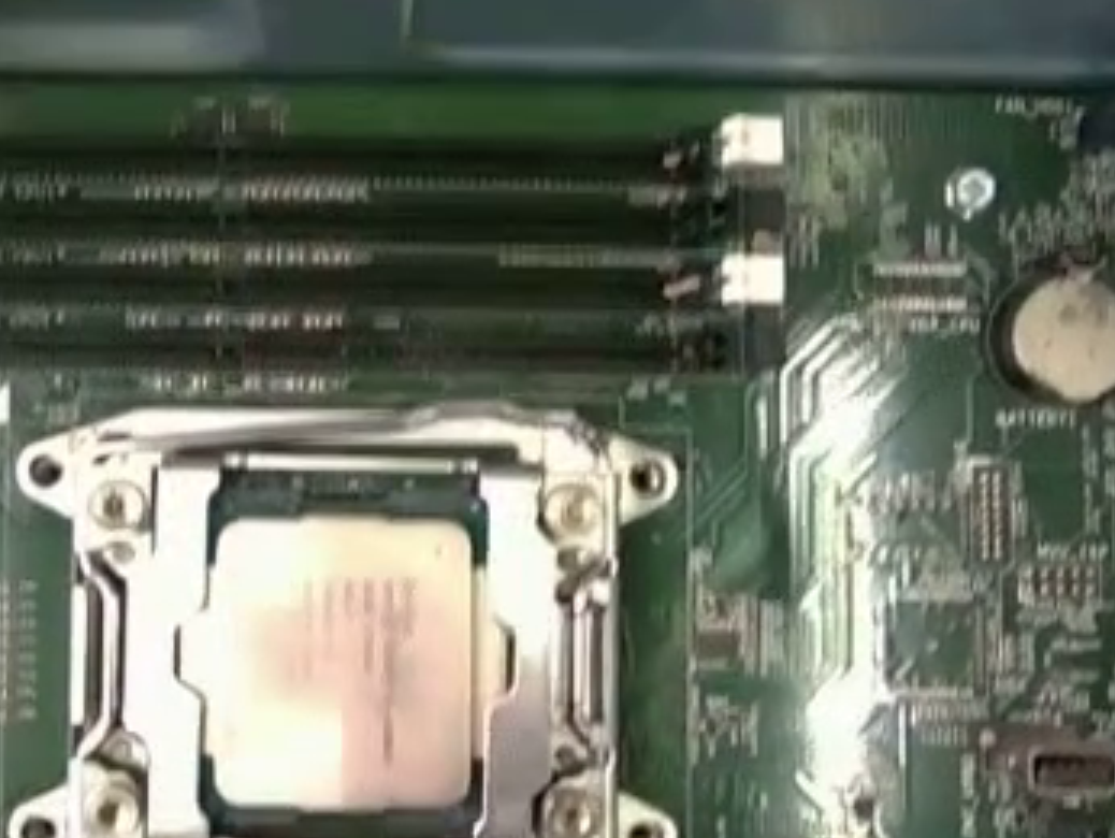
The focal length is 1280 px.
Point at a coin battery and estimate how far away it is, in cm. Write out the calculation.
Position in the image: (1061, 333)
Edges: (1065, 272), (1065, 401)
Size in the image = 401 - 272 = 129 px
Actual size ≈ 2.0 cm
Distance from the camera = focal length · actual size / size in the image = 1280 · 2.0 / 129 = 19.8 cm
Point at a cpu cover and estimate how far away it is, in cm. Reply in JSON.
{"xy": [581, 588], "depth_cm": 19.4}
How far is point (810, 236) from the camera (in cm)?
20.3
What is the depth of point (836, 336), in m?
0.203
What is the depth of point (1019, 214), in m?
0.204
